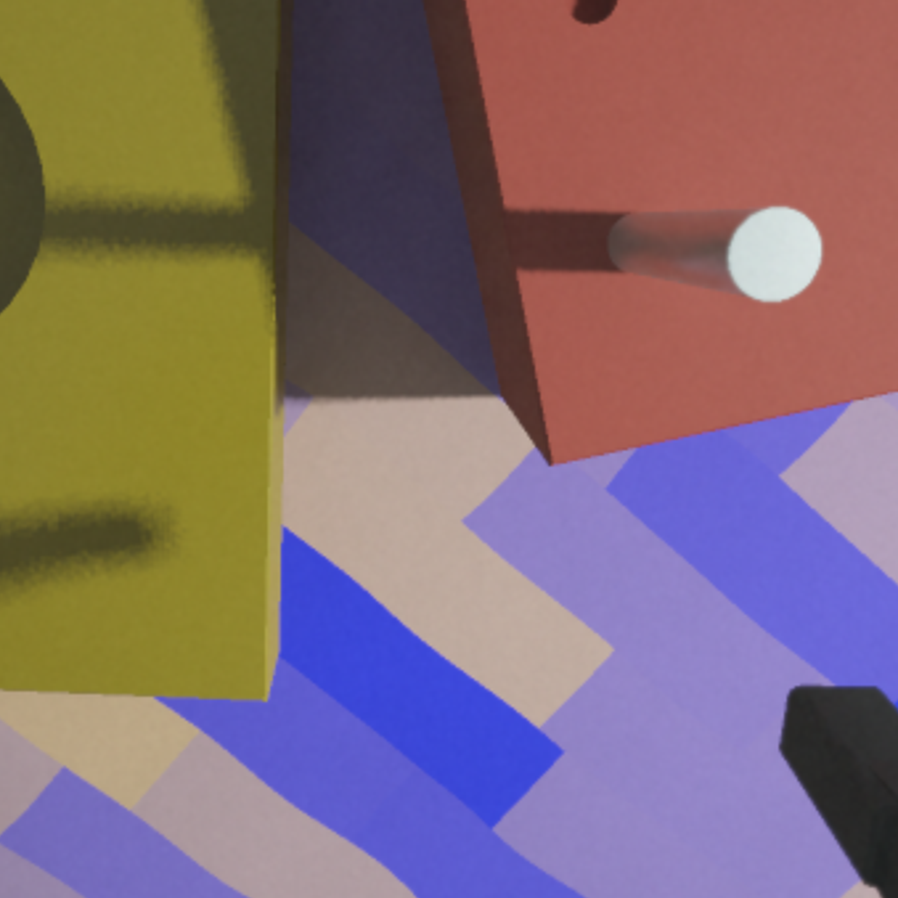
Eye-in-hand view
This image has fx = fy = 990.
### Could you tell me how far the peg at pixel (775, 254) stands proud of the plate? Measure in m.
0.044 meters.

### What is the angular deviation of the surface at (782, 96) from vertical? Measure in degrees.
90°.

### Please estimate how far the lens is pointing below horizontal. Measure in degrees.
76°.

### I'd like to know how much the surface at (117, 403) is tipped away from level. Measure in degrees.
0°.

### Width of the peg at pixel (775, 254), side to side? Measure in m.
0.007 meters.

